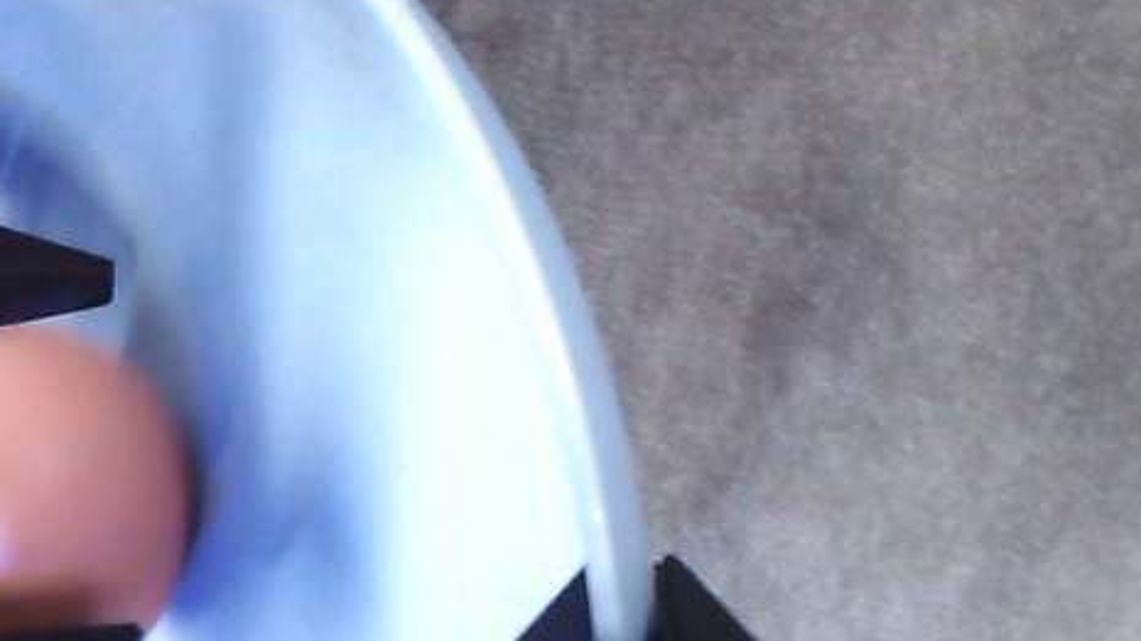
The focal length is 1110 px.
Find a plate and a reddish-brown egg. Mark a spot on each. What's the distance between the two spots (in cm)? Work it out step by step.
Plate: at (136, 55), depth ≈ 16.7 cm
Reddish-brown egg: at (28, 475), depth ≈ 16.0 cm
Difference in the image plane ≈ 6.3 cm
Depth difference = 16.7 − 16.0 = 0.7 cm
Total distance = √(difference in the image plane² + depth difference²) = √(6.3² + 0.7²) = 6.3 cm
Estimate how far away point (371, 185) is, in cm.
14.4
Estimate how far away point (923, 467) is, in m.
0.207
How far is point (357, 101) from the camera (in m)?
0.141
